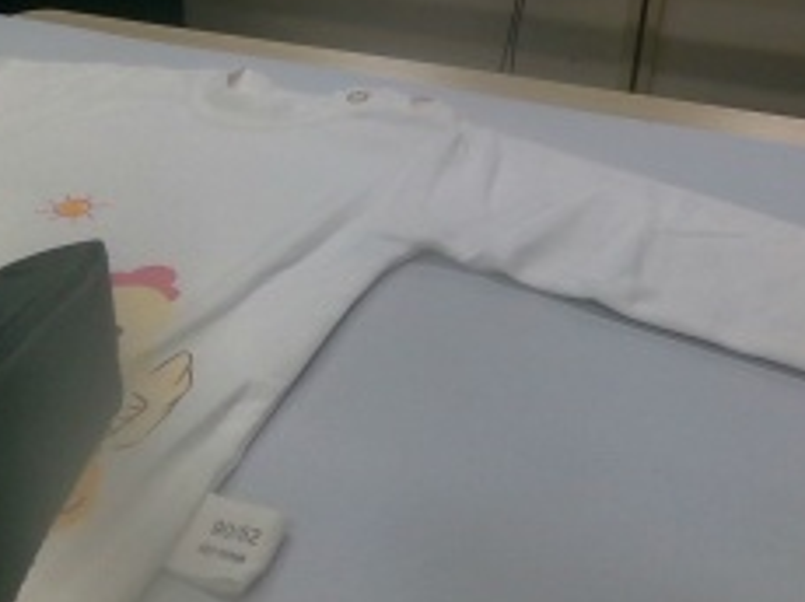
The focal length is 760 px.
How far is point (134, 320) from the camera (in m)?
0.26
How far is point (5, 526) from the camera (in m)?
0.07
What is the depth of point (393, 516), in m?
0.19
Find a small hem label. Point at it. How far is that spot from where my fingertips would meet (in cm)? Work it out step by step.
Where the fingertips would meet: at (468, 259), depth ≈ 11.2 cm
Small hem label: at (232, 540), depth ≈ 18.3 cm
Ahead = object depth - fingertip depth = 18.3 - 11.2 = 7.1 cm
Right of the fingertips ≈ -5.1 cm
Down from the fingertips ≈ 7.2 cm
Straight-line distance = sqrt(ahead^2 + right^2 + down^2) = sqrt(7.1^2 + (-5.1)^2 + 7.2^2) = 11.3 cm
